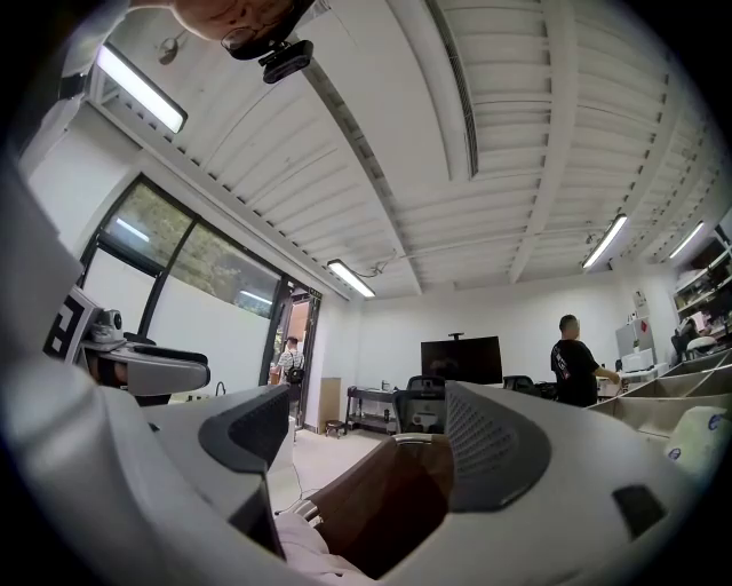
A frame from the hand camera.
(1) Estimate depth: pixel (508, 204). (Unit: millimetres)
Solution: About 1572 mm from the camera.
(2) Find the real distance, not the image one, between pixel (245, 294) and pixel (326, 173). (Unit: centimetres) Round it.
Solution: 206 cm
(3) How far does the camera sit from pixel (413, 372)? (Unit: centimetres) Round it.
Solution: I'd estimate 309 cm.
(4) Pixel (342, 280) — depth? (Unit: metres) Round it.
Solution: 3.66 m.
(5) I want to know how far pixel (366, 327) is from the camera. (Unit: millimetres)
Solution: Around 3839 mm.
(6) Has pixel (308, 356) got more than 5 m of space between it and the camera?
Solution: no
